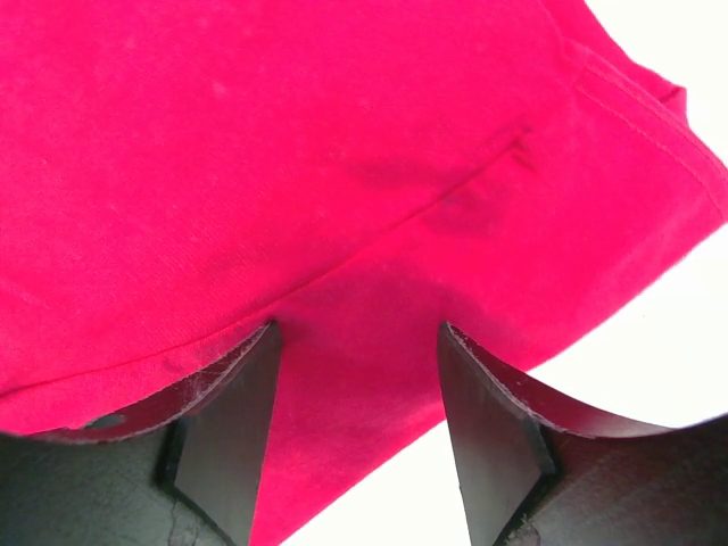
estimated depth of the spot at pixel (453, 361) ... 0.125 m
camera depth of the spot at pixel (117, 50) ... 0.125 m
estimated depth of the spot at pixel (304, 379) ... 0.146 m
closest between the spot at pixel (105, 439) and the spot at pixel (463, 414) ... the spot at pixel (105, 439)
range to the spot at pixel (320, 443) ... 0.151 m
